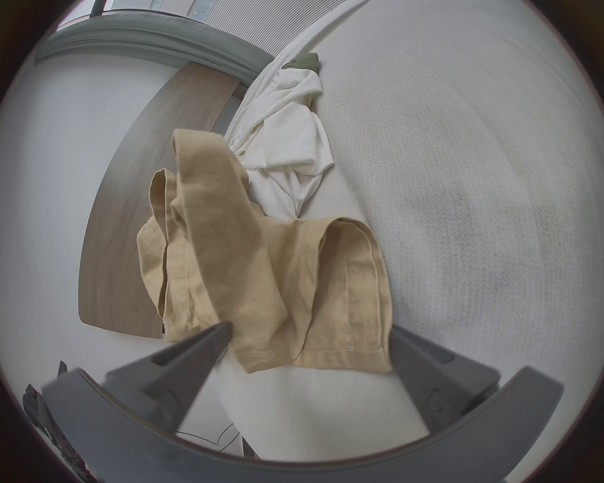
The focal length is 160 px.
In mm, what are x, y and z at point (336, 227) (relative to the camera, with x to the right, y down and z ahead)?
(19, -8, 89)

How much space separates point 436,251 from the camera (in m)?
0.062

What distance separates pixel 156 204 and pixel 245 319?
13.5 cm

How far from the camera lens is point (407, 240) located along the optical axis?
7.4cm

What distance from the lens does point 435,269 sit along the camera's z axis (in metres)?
0.061

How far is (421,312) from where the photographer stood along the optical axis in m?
0.061

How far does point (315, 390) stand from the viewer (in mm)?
88

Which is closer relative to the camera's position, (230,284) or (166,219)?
(230,284)

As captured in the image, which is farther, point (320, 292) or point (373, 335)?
point (320, 292)

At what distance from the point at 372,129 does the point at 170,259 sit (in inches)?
7.66

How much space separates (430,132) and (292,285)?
0.415ft

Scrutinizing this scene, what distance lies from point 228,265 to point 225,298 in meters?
0.019

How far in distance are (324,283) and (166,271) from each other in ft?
0.471

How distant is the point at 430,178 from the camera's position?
0.068 meters

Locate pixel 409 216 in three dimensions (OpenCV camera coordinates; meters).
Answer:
(0.056, -0.013, 0.074)

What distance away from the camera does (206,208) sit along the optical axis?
64 mm

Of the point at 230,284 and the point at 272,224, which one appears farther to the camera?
the point at 272,224

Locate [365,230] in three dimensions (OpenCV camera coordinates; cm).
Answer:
(3.5, -0.7, 8.7)

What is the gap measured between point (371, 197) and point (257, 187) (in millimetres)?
101

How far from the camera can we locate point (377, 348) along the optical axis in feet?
0.224

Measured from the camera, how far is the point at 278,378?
0.115 metres
